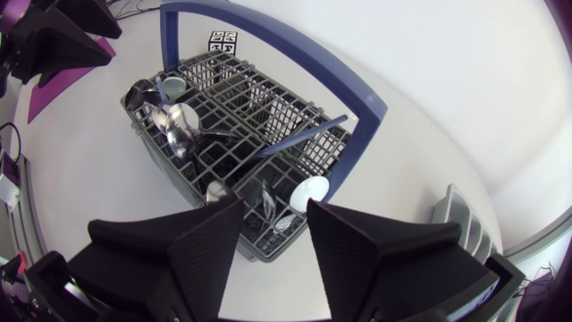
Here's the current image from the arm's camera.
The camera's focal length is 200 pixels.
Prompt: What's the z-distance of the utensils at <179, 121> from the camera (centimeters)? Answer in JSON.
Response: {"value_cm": 13.0}

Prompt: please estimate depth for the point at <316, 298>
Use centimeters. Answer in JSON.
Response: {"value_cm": 20.4}

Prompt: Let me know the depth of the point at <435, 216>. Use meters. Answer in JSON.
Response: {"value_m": 0.287}

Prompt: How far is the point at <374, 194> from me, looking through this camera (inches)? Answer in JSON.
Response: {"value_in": 12.2}

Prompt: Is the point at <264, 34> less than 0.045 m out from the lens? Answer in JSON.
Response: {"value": false}

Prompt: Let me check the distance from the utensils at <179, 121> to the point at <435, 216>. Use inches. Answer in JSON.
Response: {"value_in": 16.9}

